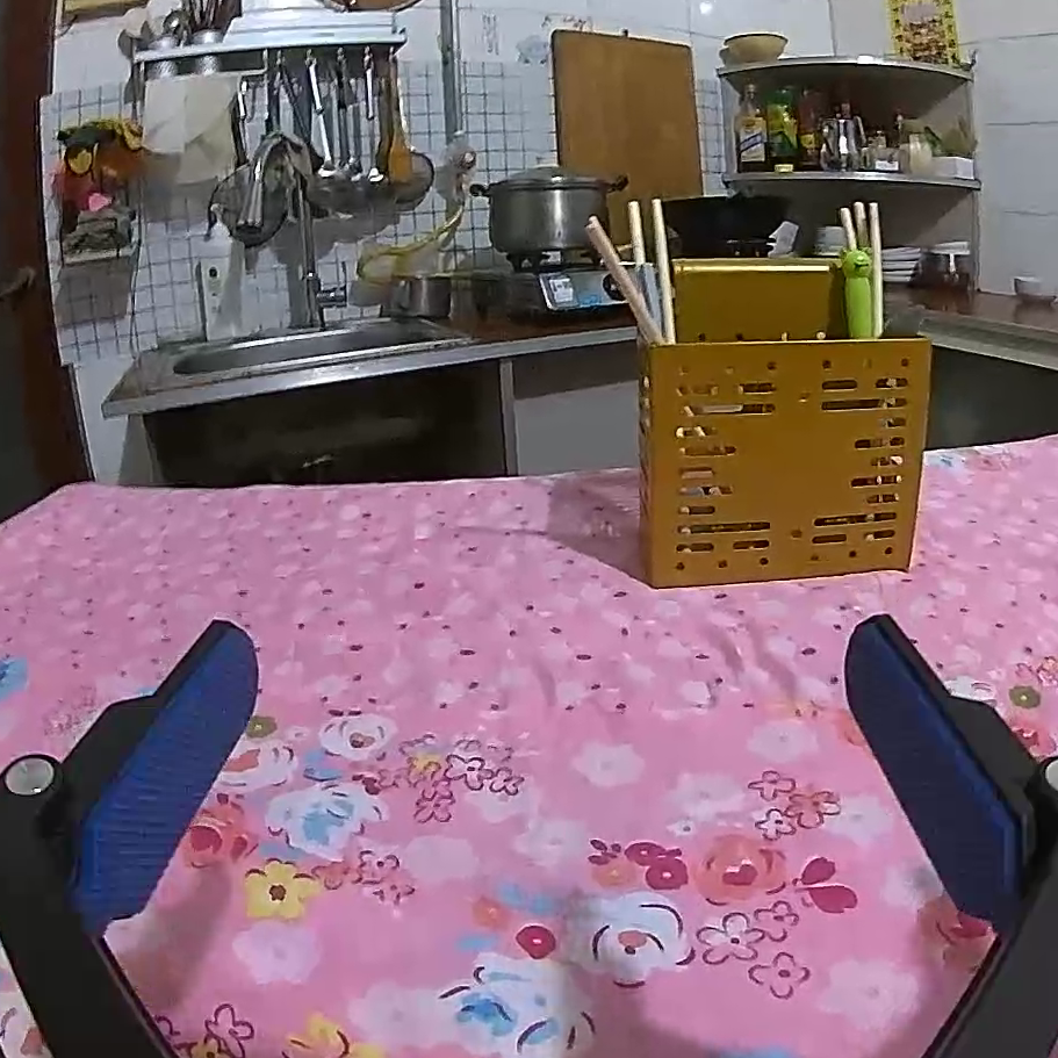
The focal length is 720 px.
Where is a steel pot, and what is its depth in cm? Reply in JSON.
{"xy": [542, 210], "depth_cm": 133.0}
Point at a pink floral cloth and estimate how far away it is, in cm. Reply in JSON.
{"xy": [502, 733], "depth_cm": 25.9}
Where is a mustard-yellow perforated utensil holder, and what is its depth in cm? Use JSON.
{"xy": [783, 460], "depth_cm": 35.0}
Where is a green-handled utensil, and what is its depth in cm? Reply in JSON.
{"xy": [858, 286], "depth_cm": 38.5}
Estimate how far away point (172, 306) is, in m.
1.38
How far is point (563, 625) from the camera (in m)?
0.33
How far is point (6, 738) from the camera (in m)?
0.23
